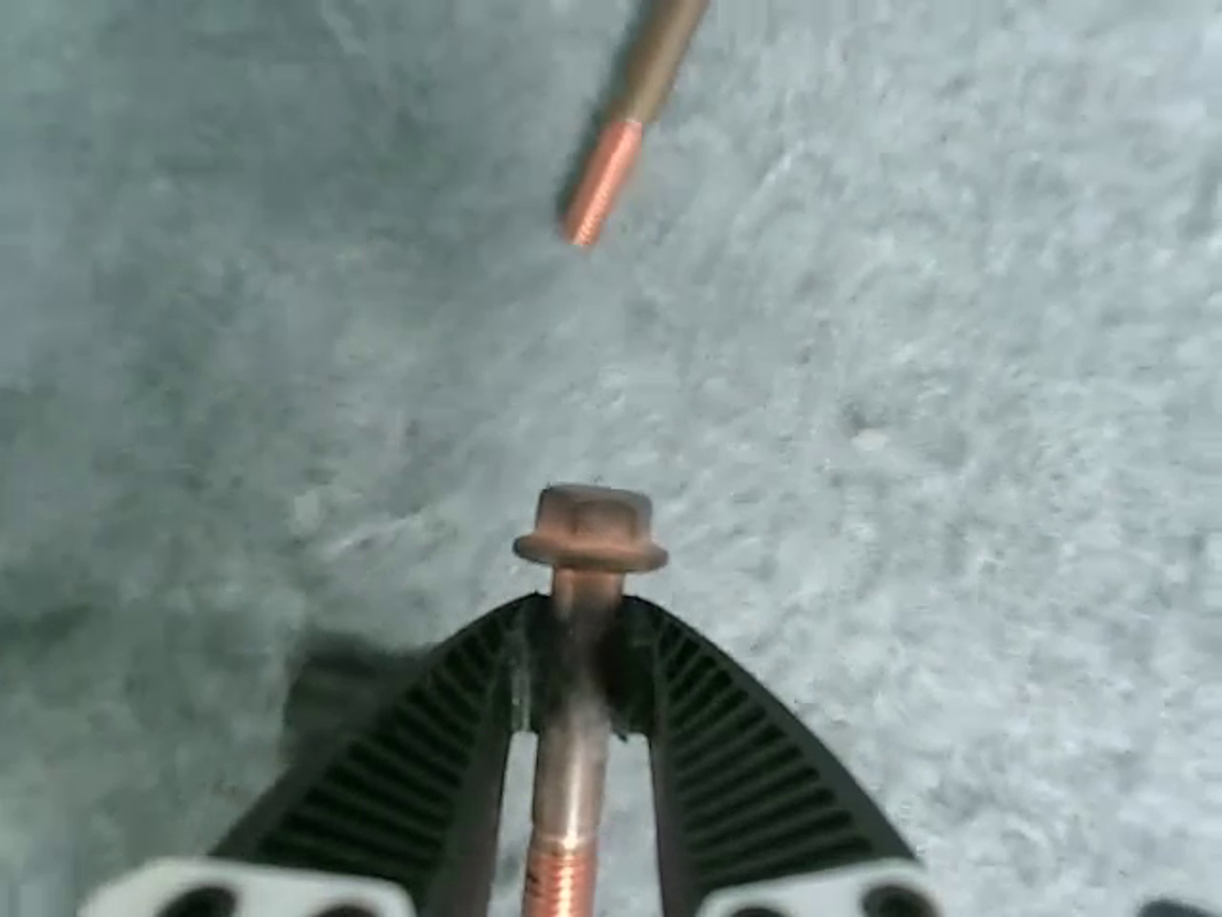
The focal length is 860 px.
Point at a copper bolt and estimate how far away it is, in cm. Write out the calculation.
Pixel: (577, 575)
Endpoints: (589, 485), (597, 871)
Size in pixels = sqrt((597 - 589)^2 + (871 - 485)^2) = 386 px
Physical size ≈ 5.1 cm
Distance from the camera = focal length * physical size / size in pixels = 860 * 5.1 / 386 = 11.4 cm
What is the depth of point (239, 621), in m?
0.200
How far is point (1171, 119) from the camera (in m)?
0.191
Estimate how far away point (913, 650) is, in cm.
20.4
